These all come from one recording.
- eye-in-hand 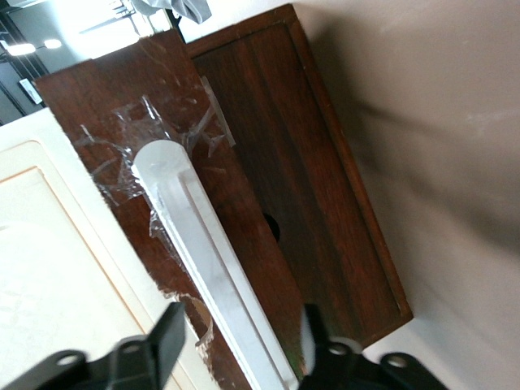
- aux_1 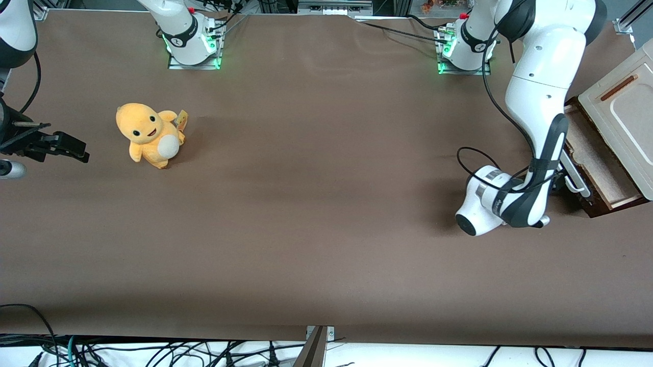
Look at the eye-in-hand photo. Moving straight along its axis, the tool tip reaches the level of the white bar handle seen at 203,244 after 2.5 cm.
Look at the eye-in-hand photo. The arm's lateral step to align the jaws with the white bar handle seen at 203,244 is 2.2 cm left.
